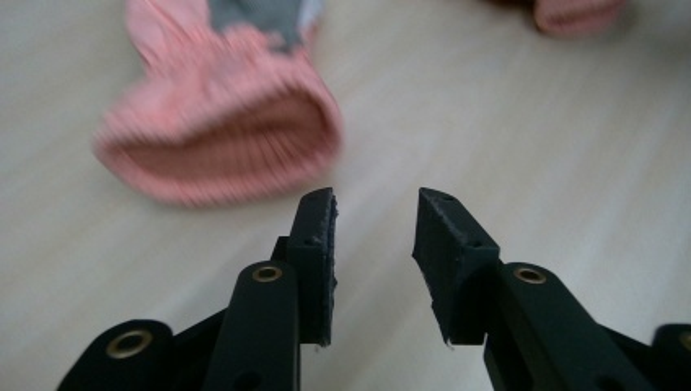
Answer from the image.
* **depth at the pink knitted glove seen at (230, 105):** 13.0 cm
